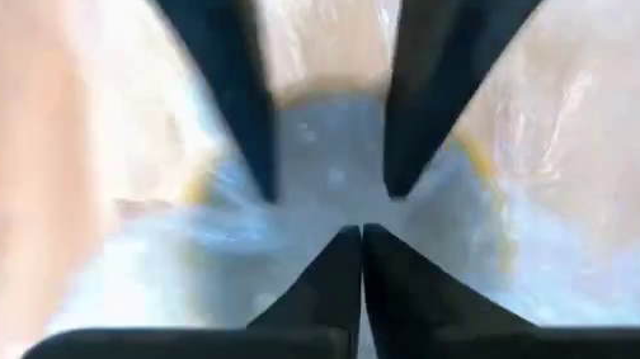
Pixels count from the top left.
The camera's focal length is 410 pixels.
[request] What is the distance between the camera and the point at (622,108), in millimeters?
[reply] Somewhere near 211 mm.
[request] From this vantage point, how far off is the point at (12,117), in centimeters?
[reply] I'd say 22.0 cm.
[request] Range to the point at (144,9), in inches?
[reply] It's about 8.7 in away.
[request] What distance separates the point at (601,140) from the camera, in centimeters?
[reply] Around 21.1 cm.
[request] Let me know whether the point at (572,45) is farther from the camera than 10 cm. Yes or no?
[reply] Yes.
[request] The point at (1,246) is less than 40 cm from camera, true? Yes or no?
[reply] Yes.
